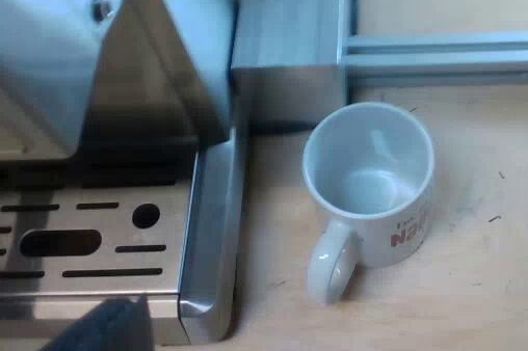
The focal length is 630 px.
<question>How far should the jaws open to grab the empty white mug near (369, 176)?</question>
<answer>72 mm</answer>
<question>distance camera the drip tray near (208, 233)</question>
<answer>420 mm</answer>
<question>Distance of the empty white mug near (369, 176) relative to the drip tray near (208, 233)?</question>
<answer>122 mm</answer>
